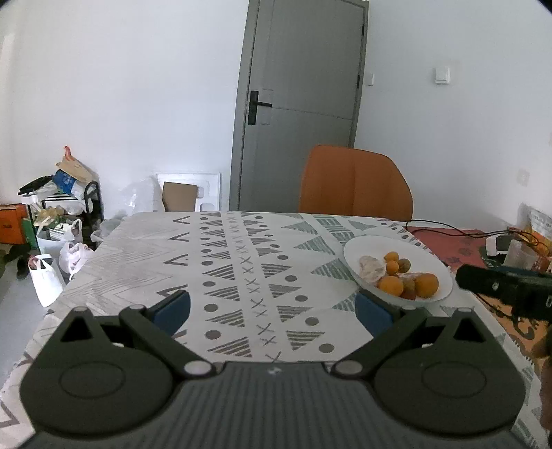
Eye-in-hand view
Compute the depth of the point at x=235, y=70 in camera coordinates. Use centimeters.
144.4 cm
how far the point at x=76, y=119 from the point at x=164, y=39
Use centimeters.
82.1 cm
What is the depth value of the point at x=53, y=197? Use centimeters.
131.6 cm
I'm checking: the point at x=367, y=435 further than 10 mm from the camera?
Yes
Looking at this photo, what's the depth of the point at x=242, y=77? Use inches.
57.5 in
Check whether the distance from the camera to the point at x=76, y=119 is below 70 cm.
No
